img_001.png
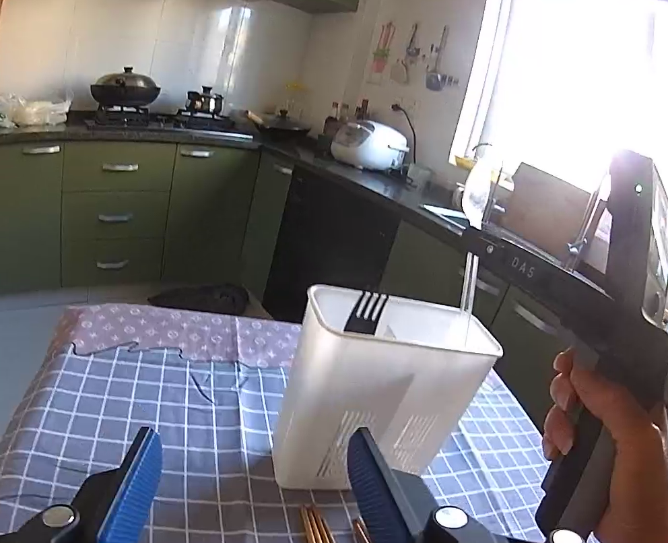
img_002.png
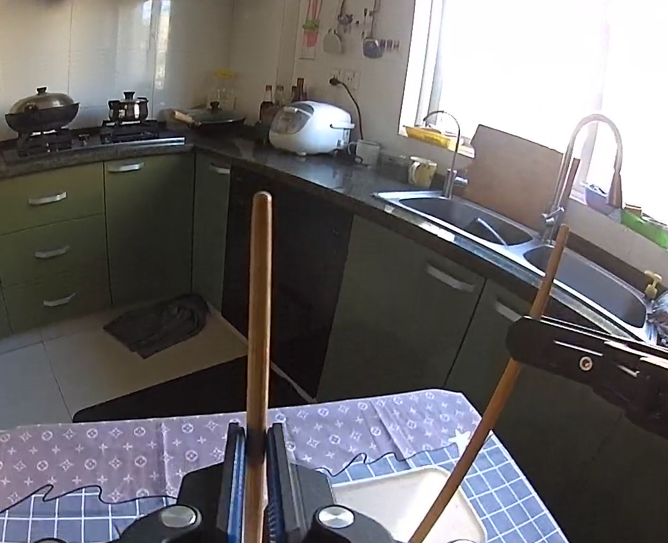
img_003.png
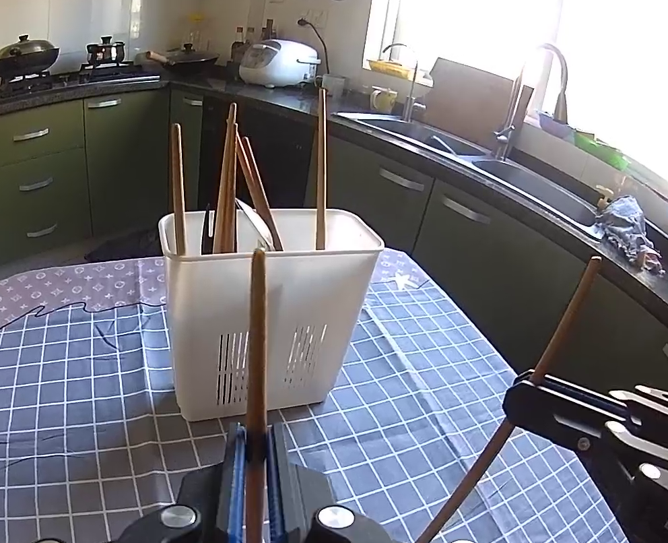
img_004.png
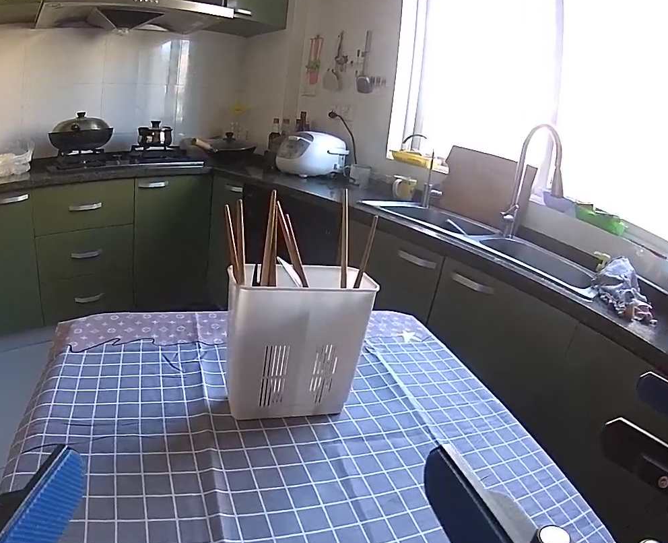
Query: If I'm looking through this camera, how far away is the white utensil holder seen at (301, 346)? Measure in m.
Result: 0.40 meters.
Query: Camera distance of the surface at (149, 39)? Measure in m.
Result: 1.93 meters.
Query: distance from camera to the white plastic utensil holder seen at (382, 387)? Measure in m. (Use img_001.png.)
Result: 0.27 meters.
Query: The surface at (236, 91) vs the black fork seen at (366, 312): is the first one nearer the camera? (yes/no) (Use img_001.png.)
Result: No.
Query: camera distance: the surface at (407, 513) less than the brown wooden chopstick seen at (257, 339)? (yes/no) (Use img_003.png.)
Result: No.
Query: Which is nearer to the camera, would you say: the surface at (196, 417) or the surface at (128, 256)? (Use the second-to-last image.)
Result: The surface at (196, 417).
